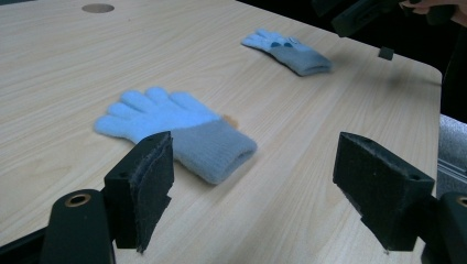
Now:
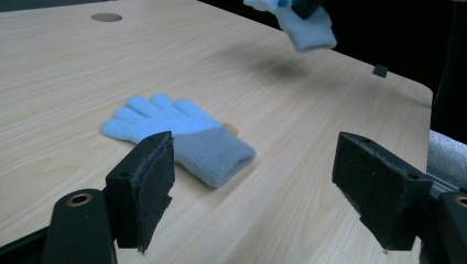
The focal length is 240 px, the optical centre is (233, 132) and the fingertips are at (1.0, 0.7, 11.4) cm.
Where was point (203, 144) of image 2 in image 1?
[201, 139]
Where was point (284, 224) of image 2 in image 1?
[289, 221]
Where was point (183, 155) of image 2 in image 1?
[180, 151]
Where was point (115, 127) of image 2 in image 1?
[108, 123]
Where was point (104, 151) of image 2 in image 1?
[97, 149]
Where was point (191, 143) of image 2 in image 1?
[188, 138]
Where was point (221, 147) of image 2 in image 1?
[221, 142]
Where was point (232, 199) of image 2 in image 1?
[234, 196]
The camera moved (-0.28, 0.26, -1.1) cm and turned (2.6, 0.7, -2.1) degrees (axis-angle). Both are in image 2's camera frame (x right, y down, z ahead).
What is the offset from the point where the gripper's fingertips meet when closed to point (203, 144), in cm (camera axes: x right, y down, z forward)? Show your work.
Same point in image 1: (201, 139)
Lens distortion: small
Without the rotation = (201, 139) rotated by (-2.6, -0.7, 2.1) degrees = (197, 149)
Shift in x = 197 − 203 = -6 px, too small to triangulate
Estimated depth ≈ 19.4 cm
Right of the camera = (x − centre x) × depth / focal length = (203 − 233) × 19.4 / 240 = -2.4 cm
Down from the camera = (y − centre y) × depth / focal length = (144 − 132) × 19.4 / 240 = 1.0 cm
Offset = (right, down, depth) − fingertips = (-2.4, 1.0, 19.4) − (1.0, 0.7, 11.4) = (-3.4, 0.3, 8.0) cm
Between the fingers? no
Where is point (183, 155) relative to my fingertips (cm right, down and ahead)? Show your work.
Same point in image 1: (180, 151)
Lens distortion: small
Without the rotation = (180, 151) rotated by (-2.6, -0.7, 2.1) degrees = (176, 160)
Shift in x = 176 − 183 = -7 px, too small to triangulate
Estimated depth ≈ 18.2 cm
Right of the camera = (x − centre x) × depth / focal length = (183 − 233) × 18.2 / 240 = -3.8 cm
Down from the camera = (y − centre y) × depth / focal length = (155 − 132) × 18.2 / 240 = 1.7 cm
Offset = (right, down, depth) − fingertips = (-3.8, 1.7, 18.2) − (1.0, 0.7, 11.4) = (-4.8, 1.0, 6.8) cm
Between the fingers? no
